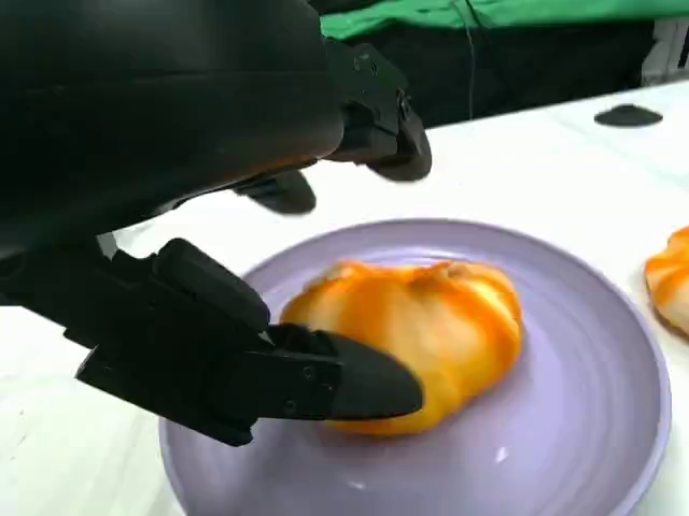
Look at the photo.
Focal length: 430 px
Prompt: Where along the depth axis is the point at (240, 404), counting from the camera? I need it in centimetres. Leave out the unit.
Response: 10.6

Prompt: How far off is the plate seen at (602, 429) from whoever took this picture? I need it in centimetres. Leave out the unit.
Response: 15.5

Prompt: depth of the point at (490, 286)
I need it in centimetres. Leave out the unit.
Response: 17.8

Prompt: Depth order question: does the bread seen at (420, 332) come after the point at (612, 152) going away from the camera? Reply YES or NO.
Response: NO

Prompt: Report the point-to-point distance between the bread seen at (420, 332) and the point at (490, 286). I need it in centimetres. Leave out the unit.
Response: 3.9

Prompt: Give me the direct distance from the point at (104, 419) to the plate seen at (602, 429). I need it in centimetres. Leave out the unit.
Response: 21.7

